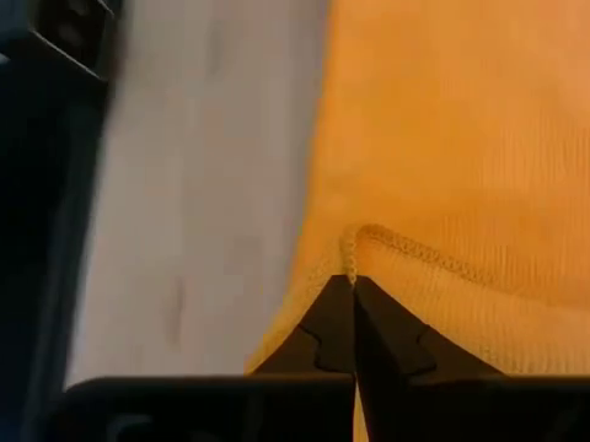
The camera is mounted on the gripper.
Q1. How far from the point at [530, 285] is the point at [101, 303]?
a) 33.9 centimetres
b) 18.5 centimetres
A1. b

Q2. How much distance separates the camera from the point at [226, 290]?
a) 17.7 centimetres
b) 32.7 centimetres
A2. a

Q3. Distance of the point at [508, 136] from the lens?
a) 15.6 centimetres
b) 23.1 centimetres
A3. a

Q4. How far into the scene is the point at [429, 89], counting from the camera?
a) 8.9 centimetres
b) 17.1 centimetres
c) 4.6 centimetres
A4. b

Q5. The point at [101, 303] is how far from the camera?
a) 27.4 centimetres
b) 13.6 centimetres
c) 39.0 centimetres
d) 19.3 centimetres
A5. d

